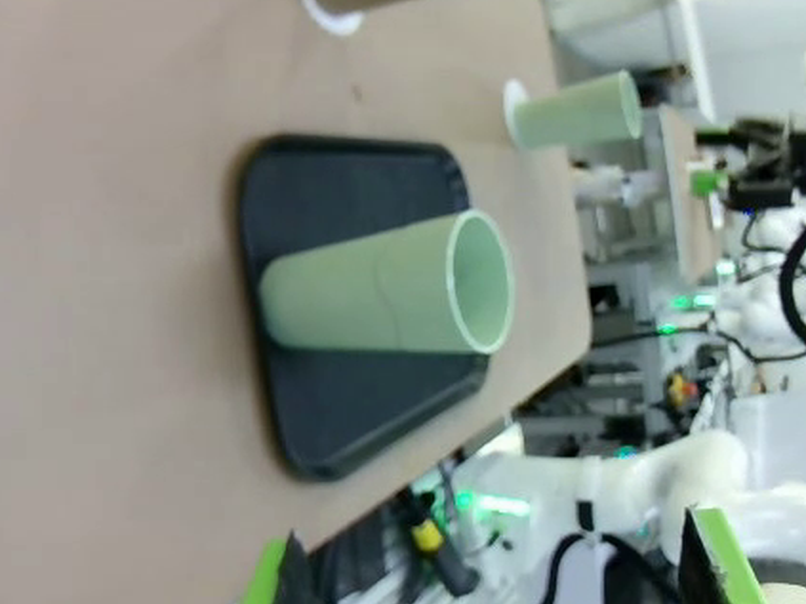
- Measure the width of the cup near 423,286 from the image. Use centimeters.
- 7.3 centimetres wide.
- Give me a length estimate for the cup near 423,286. Use centimeters.
- It measures roughly 17.2 centimetres.
- Depth estimate for the cup near 423,286, please. Use centimeters.
- 39.0 centimetres or so.
